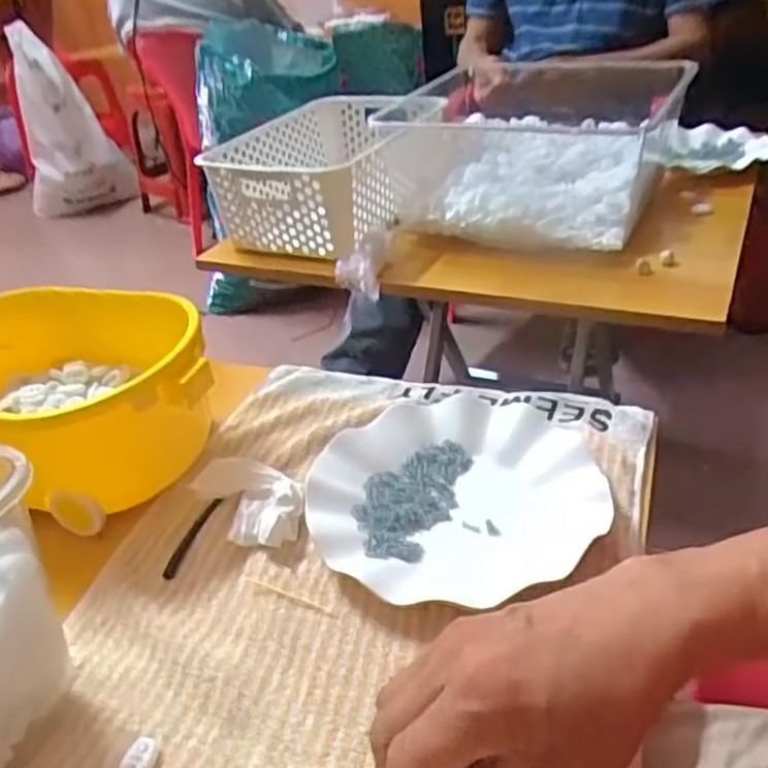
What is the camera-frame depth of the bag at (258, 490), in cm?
46.5
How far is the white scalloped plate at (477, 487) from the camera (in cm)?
47.0
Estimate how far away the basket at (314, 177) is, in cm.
91.4
